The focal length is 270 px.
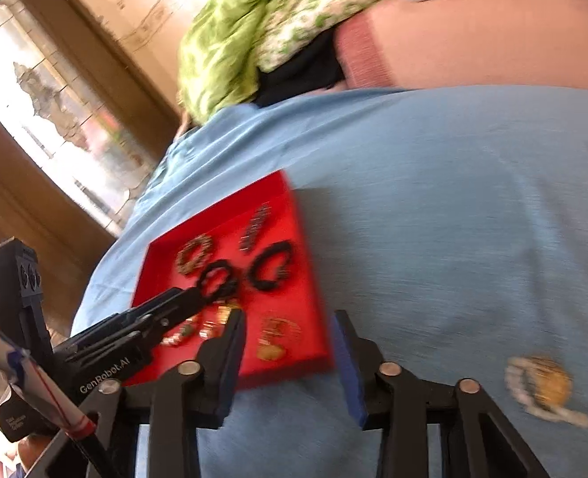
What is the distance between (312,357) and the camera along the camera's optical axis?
0.164 meters

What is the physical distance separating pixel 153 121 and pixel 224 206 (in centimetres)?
94.3

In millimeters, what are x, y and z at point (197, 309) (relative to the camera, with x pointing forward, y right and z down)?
(184, -70, 51)

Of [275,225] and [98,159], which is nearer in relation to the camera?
[275,225]

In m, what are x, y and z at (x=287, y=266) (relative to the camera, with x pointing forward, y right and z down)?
(0.258, -0.006, 0.026)

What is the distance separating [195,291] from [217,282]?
0.368 feet

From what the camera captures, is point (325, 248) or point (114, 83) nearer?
point (325, 248)

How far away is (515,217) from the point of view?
174mm

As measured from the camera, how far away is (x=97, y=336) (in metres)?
0.158

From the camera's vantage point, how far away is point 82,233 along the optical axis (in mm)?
785

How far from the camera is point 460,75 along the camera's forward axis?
344 mm

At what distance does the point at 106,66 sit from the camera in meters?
0.758

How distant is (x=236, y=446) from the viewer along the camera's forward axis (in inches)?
6.51

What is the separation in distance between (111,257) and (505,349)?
2.164 feet

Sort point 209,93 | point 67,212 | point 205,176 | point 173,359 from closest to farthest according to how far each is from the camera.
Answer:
point 173,359 → point 205,176 → point 209,93 → point 67,212

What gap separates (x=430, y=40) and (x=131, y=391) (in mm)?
553

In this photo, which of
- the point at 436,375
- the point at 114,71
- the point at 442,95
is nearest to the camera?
the point at 436,375

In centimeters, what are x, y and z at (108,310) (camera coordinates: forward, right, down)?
(38.9, -32.8, 12.6)

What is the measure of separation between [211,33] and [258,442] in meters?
0.776

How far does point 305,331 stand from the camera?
0.698ft

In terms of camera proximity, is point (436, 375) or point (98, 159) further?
point (98, 159)

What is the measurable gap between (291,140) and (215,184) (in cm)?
15.0

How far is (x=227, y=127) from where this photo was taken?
0.607 m
